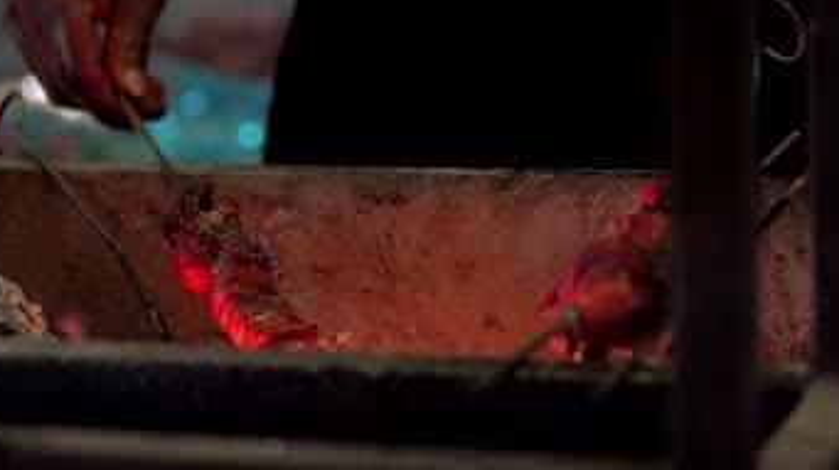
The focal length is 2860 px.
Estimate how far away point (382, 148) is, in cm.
245.3
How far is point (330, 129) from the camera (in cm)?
245.4
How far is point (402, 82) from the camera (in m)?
2.441
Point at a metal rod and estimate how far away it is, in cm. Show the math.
Location: (77, 205)
Edges: (1, 104), (170, 338)
Size in the image = sqrt((170 - 1)**2 + (338 - 104)**2) = 289 px
True size ~ 22.4 cm
Depth = focal length * true size / size in the image = 2860 * 22.4 / 289 = 221.7 cm
